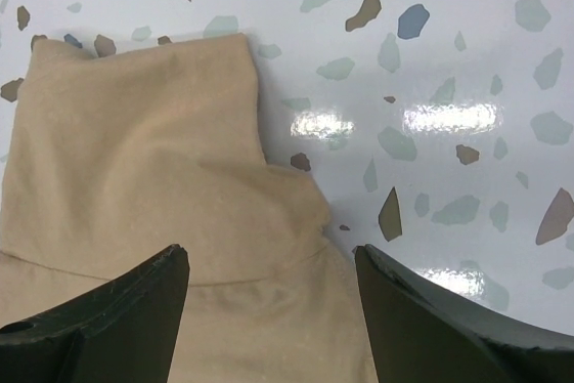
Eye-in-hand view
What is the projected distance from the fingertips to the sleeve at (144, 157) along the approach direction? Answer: Roughly 8 centimeters.
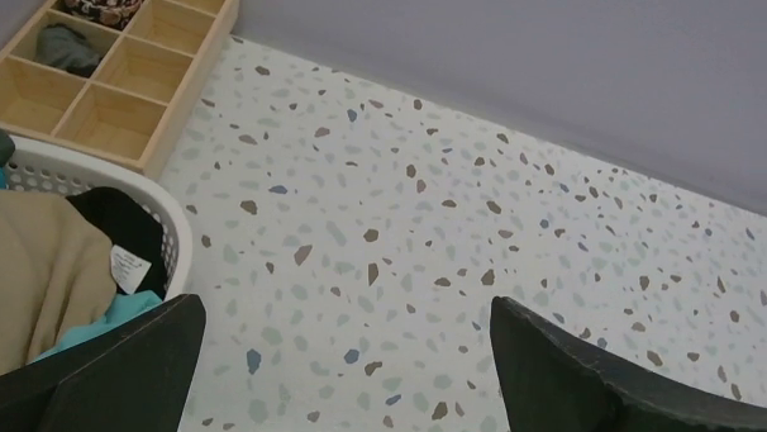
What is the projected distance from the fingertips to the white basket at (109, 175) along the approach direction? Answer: Roughly 20 centimeters.
